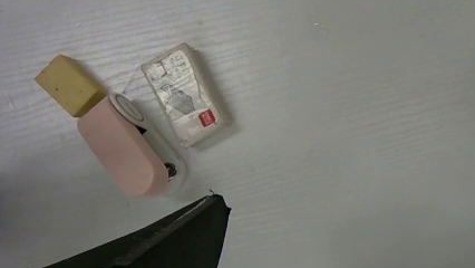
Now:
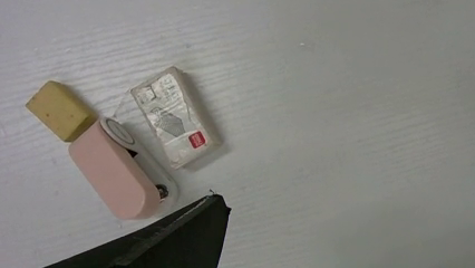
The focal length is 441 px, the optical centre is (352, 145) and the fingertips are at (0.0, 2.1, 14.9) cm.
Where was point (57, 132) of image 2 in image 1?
[66, 107]
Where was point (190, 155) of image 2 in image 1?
[199, 134]
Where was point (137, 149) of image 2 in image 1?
[146, 126]
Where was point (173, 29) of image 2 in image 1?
[185, 6]
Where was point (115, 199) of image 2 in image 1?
[123, 176]
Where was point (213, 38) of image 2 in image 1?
[225, 15]
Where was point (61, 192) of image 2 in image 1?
[70, 168]
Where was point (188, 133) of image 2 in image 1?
[198, 111]
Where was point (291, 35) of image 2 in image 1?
[304, 14]
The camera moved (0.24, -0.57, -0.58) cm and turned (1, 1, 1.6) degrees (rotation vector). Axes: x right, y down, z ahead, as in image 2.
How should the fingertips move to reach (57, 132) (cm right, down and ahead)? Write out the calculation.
In image 1: (66, 107)
Lens distortion: small
Without the rotation = (66, 107) rotated by (-1, -1, -1.6) degrees = (54, 123)
Parallax in y = 123 - 132 = -9 px, too small to triangulate
Estimated depth ≈ 26.0 cm
Right of the camera ≈ -17.6 cm
Down from the camera ≈ -0.8 cm
From the fingertips = (right, down, depth) - fingertips = (-17.6, -0.8, 26.0) - (0.0, 2.1, 14.9) = (-17.6, -2.9, 11.1) cm
Would closing now pinch that exact spot? no
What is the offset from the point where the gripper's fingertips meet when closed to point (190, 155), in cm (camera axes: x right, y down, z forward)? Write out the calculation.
In image 1: (199, 134)
Lens distortion: small
Without the rotation = (199, 134) rotated by (-1, -1, -1.6) degrees = (190, 146)
Parallax in y = 146 - 155 = -9 px, too small to triangulate
Estimated depth ≈ 25.9 cm
Right of the camera = (x - centre x) × depth / focal length = (190 - 352) × 25.9 / 441 = -9.5 cm
Down from the camera = (y - centre y) × depth / focal length = (155 - 145) × 25.9 / 441 = 0.6 cm
From the fingertips = (right, down, depth) - fingertips = (-9.5, 0.6, 25.9) - (0.0, 2.1, 14.9) = (-9.5, -1.5, 11.0) cm
Would closing now pinch that exact spot? no
